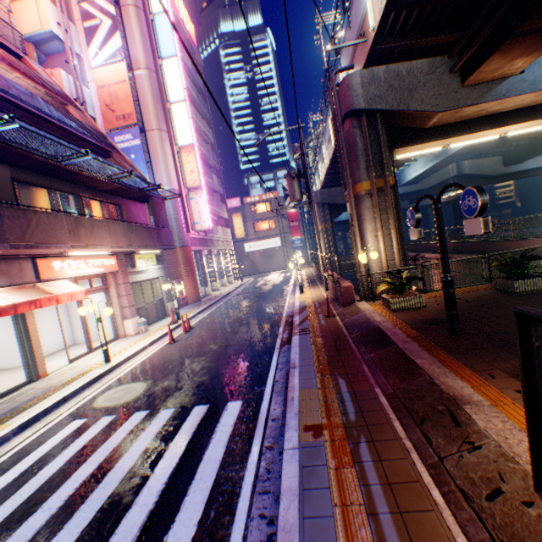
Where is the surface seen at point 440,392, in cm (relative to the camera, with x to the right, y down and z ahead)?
(268, 192, 428)

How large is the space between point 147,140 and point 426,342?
73.9 feet

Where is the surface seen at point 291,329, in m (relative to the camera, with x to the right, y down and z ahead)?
(0.81, 2.25, 10.52)

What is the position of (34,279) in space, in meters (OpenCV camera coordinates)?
(-7.89, 0.27, 9.03)

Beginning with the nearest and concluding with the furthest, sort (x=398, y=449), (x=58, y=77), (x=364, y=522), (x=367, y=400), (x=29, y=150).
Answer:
(x=364, y=522) < (x=398, y=449) < (x=367, y=400) < (x=29, y=150) < (x=58, y=77)

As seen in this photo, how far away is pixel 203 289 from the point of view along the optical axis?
24.9m

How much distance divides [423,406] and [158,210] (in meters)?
16.1

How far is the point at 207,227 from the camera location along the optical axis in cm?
2245

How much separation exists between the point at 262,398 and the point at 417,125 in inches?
491

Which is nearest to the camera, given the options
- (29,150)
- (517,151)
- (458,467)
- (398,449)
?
(458,467)

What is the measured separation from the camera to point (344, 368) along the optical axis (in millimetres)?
6094

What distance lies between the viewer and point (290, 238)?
1797 inches

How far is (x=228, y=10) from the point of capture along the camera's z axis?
69688 millimetres

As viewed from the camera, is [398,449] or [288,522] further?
[398,449]

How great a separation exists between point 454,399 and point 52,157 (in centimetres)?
1299

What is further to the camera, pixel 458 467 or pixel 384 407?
pixel 384 407

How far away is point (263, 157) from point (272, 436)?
2952 inches

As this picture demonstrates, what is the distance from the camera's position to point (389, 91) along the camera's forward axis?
34.6 ft

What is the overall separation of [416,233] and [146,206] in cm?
1563

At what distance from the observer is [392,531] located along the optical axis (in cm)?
262

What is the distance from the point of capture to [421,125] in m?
11.6

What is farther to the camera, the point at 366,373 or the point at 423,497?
the point at 366,373

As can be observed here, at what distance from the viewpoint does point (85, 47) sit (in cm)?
2050
